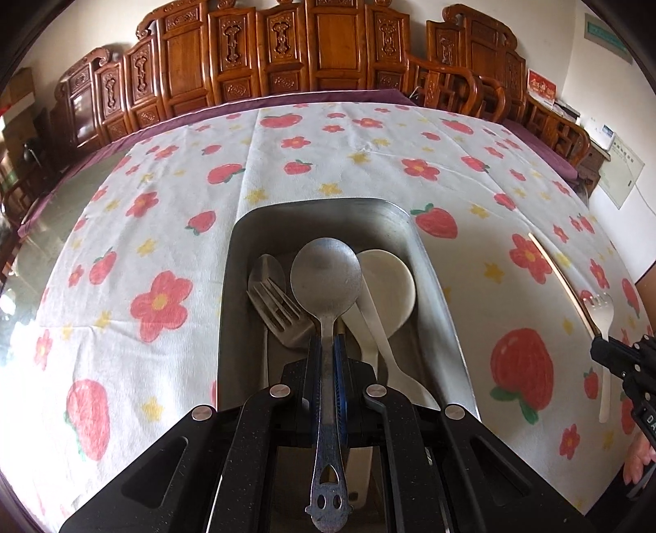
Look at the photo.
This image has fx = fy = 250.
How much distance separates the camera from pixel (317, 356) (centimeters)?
~10.2 centimeters.
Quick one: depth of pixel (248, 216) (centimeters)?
~16.4 centimeters.
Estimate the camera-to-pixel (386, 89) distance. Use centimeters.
~90.7 centimeters.
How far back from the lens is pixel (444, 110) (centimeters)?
~69.7 centimeters.
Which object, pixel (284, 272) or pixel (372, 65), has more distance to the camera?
Pixel (372, 65).
